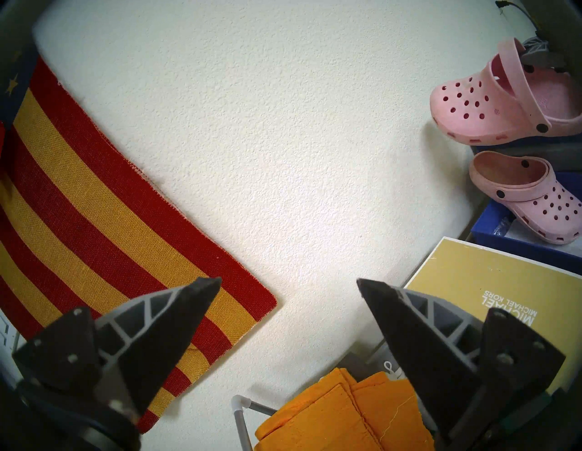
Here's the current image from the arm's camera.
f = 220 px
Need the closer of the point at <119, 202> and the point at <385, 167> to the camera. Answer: the point at <119, 202>
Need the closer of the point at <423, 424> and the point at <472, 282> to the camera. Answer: the point at <423, 424>
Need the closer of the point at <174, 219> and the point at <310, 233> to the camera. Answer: the point at <174, 219>
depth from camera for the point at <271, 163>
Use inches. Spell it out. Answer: twelve inches
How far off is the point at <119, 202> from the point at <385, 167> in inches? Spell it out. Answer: sixteen inches
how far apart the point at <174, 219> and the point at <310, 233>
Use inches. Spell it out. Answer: eight inches
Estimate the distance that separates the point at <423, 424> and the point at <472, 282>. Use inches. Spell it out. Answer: seven inches
